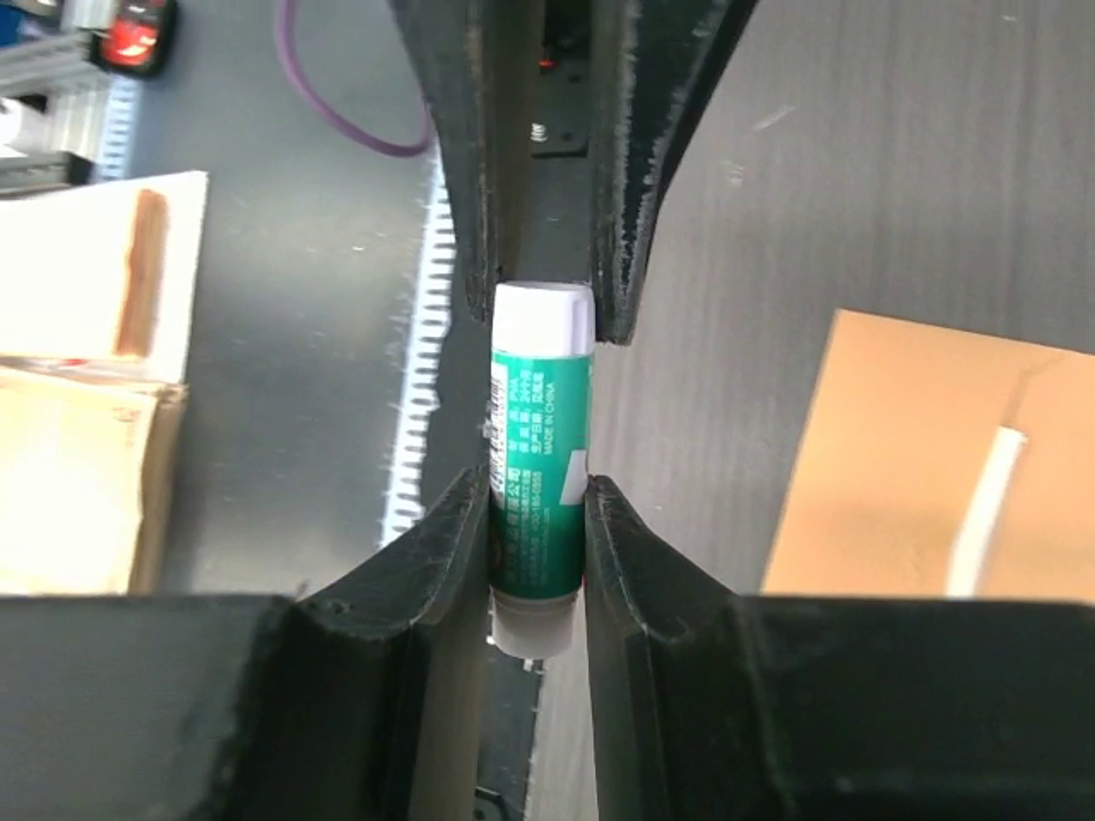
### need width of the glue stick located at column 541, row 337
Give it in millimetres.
18

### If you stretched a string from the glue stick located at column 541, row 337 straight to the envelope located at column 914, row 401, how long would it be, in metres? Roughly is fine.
0.30

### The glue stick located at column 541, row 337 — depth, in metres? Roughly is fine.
0.12

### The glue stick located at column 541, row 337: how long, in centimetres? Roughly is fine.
7

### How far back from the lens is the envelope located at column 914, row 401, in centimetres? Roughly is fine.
35

